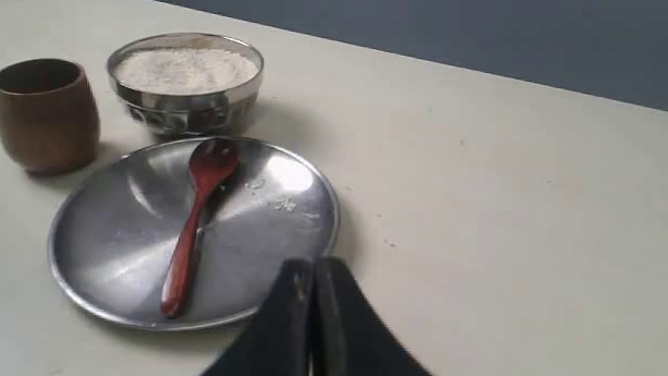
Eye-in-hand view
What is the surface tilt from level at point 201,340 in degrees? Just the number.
0
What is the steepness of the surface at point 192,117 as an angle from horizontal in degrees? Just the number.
75
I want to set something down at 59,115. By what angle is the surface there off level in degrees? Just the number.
90
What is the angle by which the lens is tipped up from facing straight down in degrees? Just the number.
53
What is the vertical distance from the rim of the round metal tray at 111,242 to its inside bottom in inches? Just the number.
0.6
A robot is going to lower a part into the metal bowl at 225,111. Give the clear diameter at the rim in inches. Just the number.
5.3
